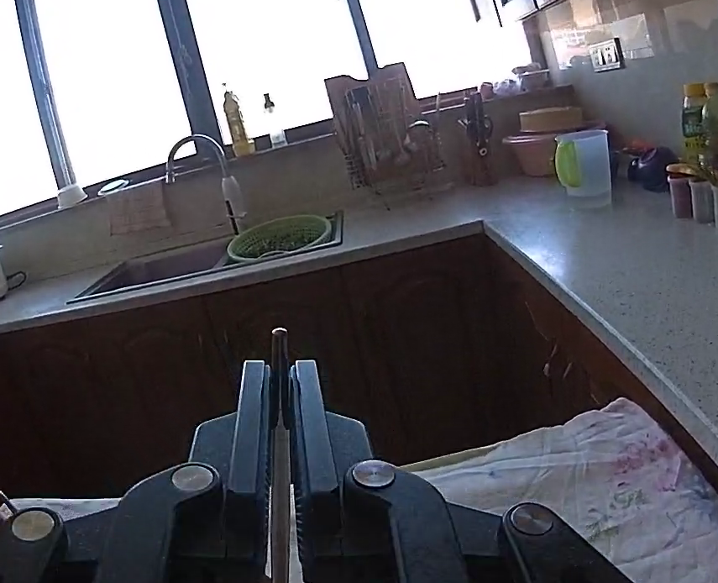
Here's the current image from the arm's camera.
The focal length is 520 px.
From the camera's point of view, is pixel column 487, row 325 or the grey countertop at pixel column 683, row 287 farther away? Pixel column 487, row 325.
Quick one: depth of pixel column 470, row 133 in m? 1.50 m.
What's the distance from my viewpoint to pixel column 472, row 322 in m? 1.29 m.
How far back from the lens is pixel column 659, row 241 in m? 0.79 m.
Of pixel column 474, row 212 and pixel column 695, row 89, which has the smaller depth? Pixel column 695, row 89.
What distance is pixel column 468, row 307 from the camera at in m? 1.27 m.
